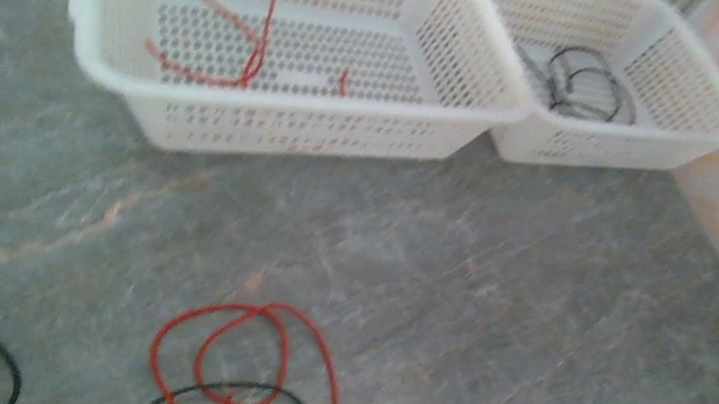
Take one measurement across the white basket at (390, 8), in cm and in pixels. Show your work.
Actual span ≈ 35.1 cm
Edge pixels: (75, 44), (510, 44)
Span in the image = 510 - 75 = 435 px
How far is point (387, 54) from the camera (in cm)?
57.6
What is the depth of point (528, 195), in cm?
56.0
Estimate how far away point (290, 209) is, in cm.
43.9
